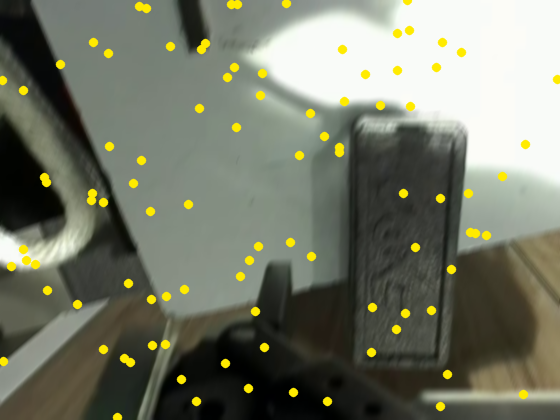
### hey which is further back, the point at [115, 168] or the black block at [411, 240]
The point at [115, 168]

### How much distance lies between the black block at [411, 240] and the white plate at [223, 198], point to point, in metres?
0.103 meters

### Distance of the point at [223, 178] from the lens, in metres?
0.280 meters

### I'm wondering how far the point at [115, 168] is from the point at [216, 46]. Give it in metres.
0.085 meters

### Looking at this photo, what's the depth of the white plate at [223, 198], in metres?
0.283 meters

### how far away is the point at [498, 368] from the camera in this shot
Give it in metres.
0.585 meters

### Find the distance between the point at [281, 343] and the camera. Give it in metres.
0.108 meters

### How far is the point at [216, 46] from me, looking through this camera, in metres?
0.260 meters

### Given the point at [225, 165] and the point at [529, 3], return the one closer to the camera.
The point at [529, 3]

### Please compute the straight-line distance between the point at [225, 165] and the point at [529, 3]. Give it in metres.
0.164 meters

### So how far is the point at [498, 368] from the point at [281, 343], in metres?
0.565 meters

